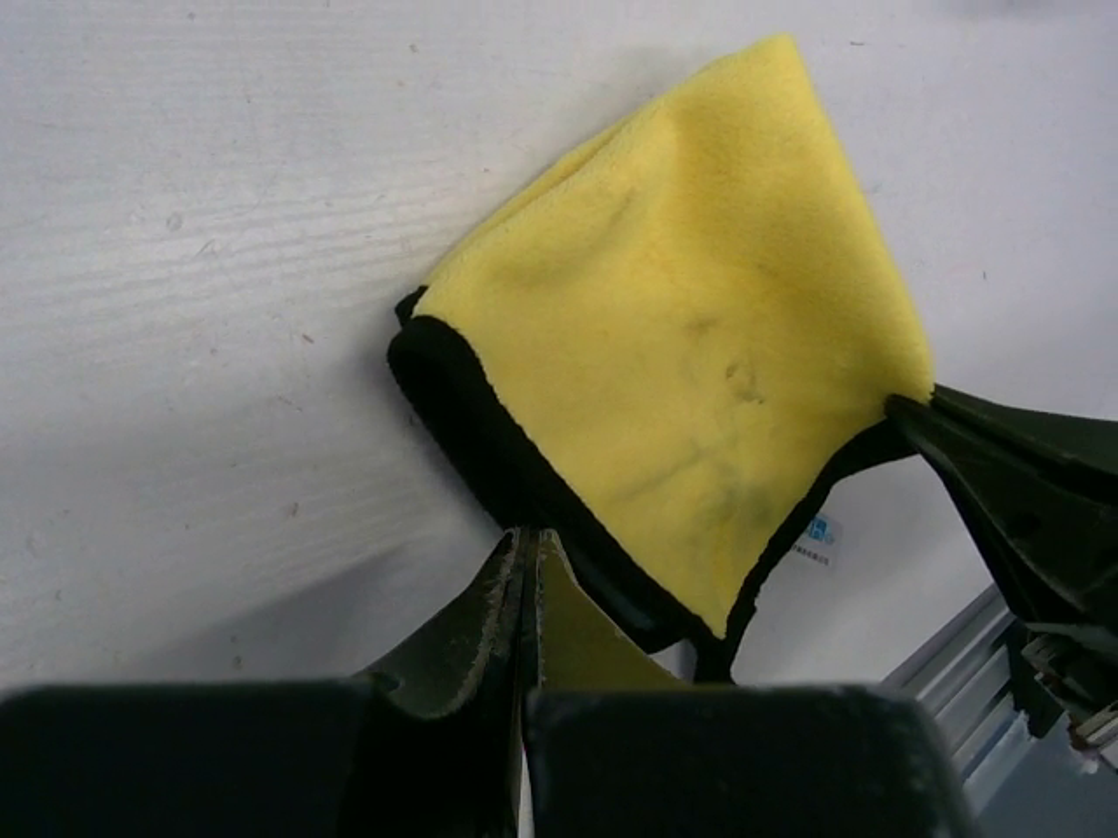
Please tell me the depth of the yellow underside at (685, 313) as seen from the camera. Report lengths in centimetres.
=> 21.2 centimetres
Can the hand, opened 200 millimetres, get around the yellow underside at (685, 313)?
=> yes
